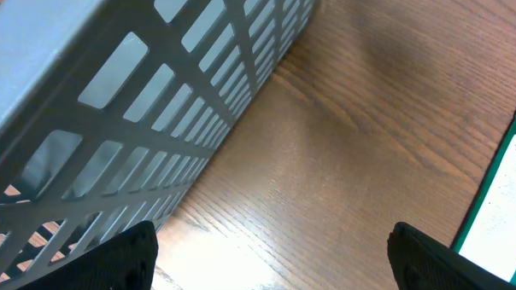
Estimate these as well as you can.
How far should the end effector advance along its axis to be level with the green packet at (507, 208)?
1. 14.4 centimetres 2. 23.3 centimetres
1. 14.4 centimetres
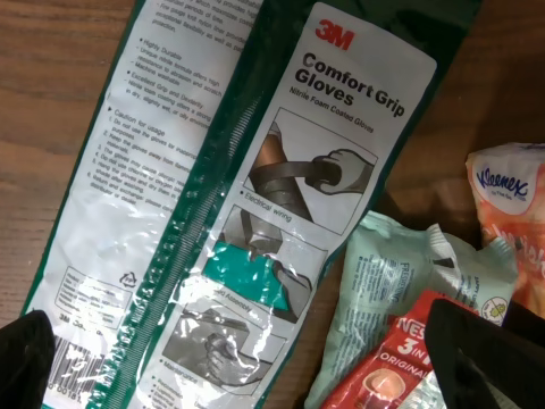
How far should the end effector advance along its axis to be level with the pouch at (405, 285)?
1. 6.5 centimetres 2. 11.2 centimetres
1. 6.5 centimetres
